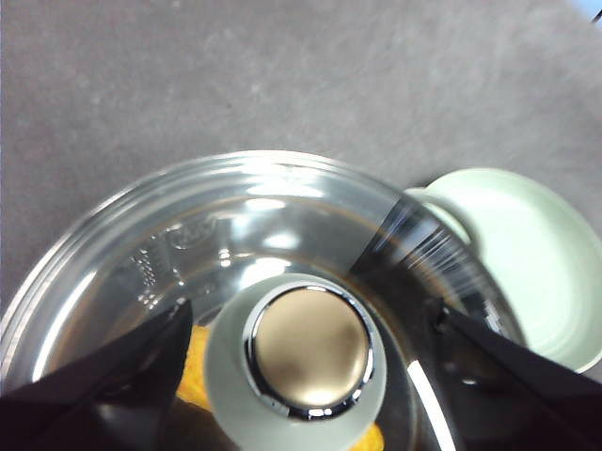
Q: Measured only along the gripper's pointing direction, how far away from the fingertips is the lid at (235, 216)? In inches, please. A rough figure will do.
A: 5 in
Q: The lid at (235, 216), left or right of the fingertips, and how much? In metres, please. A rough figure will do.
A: 0.04 m left
